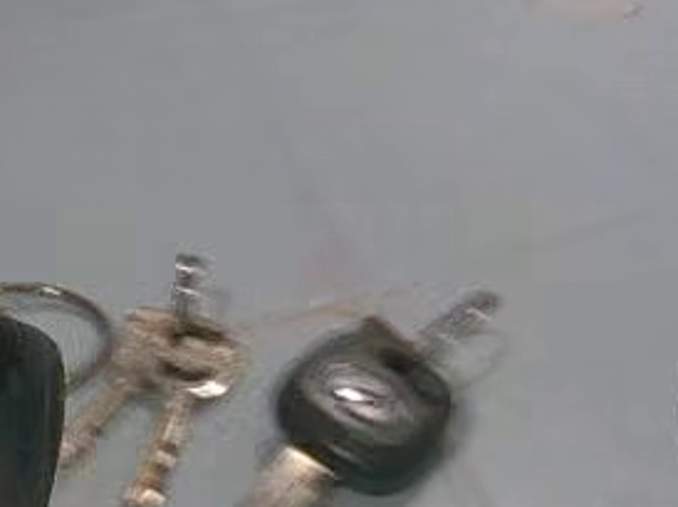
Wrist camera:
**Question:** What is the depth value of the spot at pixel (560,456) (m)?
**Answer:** 0.202 metres

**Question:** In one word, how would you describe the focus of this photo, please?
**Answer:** Blurry

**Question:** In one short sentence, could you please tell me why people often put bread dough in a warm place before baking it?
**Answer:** Warmth helps the yeast work faster so the dough rises.

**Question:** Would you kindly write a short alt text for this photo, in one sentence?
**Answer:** Several metal keys, one with a black head, lie on a plain grey surface.

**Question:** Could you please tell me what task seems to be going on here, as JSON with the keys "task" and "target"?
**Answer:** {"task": "approaching or picking up", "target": "keys"}

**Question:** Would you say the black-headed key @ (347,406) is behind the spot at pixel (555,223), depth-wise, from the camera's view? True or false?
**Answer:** False

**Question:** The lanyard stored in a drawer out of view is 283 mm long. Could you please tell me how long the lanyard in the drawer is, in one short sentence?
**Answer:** The lanyard is 283 mm long.

